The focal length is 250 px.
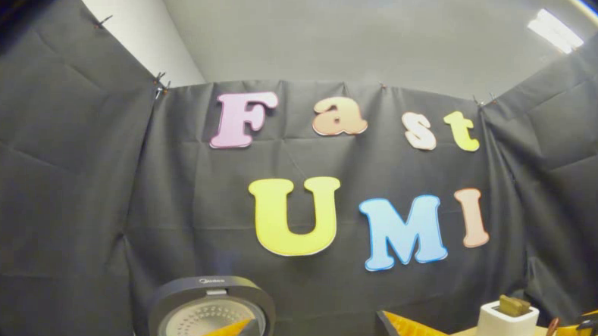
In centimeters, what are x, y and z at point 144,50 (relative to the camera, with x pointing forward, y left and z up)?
(152.7, 133.9, 121.1)

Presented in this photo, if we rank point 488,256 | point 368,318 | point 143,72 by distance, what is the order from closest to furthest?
point 368,318, point 488,256, point 143,72

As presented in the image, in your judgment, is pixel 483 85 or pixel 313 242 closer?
pixel 313 242

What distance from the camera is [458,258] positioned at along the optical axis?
0.826 metres

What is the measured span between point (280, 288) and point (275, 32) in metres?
2.534

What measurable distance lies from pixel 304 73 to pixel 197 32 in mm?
1365

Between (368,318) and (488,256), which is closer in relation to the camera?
(368,318)

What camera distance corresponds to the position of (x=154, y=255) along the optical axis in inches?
29.99

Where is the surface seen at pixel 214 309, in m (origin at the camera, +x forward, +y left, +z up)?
(0.327, 0.151, -0.265)

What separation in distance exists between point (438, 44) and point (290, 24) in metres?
1.499

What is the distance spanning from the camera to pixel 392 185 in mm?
972

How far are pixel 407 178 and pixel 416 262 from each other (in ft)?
1.367

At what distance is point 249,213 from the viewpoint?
2.942 ft

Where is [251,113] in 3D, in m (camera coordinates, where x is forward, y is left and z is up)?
(1.132, 0.232, 0.305)

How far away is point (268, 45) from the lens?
2.320m

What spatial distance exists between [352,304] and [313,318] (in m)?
0.157

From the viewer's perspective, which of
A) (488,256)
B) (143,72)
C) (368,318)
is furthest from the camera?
(143,72)

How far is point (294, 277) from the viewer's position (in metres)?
0.785

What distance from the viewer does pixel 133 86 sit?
38.50 inches

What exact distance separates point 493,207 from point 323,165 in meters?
0.943

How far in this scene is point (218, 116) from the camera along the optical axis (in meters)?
1.112

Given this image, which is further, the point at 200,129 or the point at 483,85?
the point at 483,85

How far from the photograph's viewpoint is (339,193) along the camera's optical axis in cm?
94.7
